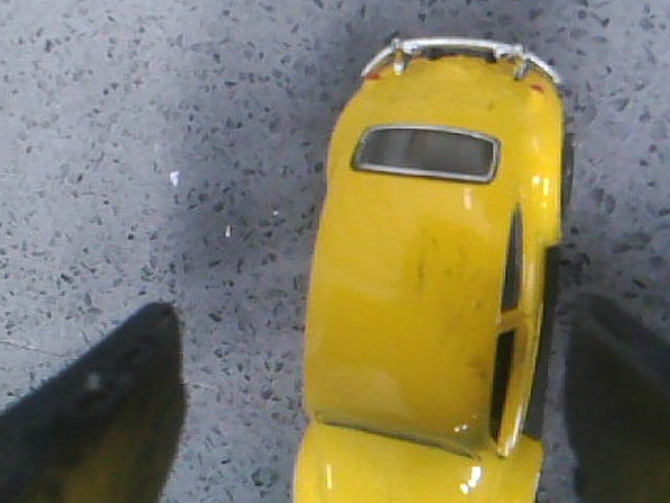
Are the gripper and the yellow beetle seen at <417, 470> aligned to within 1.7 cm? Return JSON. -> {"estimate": false}
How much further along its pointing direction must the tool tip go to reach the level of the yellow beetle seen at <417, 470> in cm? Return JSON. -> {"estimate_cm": 1.5}
